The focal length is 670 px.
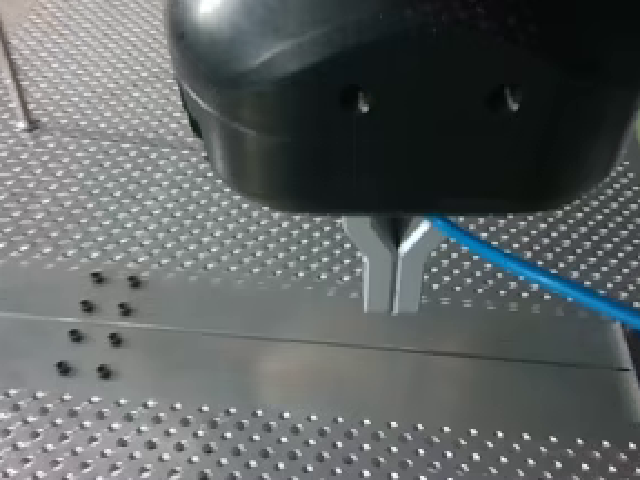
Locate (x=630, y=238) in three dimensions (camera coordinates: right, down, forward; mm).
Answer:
(301, -1, 649)

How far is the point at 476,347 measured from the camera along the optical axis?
1.802 ft

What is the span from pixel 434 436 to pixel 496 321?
0.128 meters

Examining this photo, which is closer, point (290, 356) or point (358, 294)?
point (290, 356)

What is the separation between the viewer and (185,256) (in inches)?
23.64

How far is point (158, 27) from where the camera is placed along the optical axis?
2.822 feet

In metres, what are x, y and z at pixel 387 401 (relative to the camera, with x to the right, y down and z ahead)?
(0.052, 0.123, 0.511)

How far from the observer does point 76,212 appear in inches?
24.82

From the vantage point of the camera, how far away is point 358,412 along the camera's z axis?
0.502 m

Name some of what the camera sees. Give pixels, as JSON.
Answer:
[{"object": "blue cable", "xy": [621, 318]}]

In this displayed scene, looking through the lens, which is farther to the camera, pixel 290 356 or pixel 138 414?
pixel 290 356

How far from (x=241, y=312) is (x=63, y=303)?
0.470 ft

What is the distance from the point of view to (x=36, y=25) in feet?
2.768

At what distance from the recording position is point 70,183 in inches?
25.85

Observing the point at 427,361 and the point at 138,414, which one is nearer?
the point at 138,414

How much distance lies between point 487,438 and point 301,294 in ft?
0.634

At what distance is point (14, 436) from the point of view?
47.5 cm

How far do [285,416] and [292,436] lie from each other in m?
0.018
